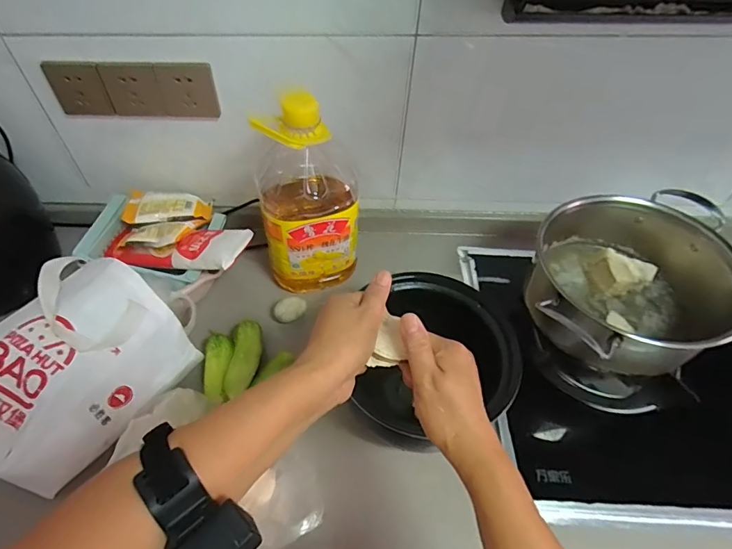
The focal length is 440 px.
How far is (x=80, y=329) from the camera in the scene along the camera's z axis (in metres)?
0.521

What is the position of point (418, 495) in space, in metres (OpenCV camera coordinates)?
(0.068, 0.292, 0.589)

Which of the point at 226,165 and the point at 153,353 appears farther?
the point at 226,165

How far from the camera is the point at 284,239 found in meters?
0.668

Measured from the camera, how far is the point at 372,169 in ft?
2.641

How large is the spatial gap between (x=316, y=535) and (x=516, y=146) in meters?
0.706

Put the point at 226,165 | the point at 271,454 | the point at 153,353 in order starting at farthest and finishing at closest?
the point at 226,165 > the point at 153,353 > the point at 271,454

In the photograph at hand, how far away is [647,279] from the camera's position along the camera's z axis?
2.302 feet

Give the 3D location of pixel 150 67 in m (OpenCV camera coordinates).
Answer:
(-0.326, -0.314, 0.637)

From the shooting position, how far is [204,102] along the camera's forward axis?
687 mm

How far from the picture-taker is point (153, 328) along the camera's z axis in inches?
23.08

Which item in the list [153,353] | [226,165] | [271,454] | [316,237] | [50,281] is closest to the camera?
[271,454]

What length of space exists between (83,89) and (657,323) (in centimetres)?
93.8

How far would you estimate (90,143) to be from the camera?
759 millimetres

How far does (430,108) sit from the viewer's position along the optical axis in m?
0.781

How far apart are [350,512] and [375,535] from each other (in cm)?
4.2

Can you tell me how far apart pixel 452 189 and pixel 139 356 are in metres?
0.615

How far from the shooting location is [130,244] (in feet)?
2.309

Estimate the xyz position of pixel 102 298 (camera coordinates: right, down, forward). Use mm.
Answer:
(-355, 32, 562)

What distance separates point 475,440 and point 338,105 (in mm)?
575

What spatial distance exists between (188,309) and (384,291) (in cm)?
40.9

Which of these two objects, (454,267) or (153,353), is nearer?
(153,353)

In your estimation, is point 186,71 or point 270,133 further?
point 186,71
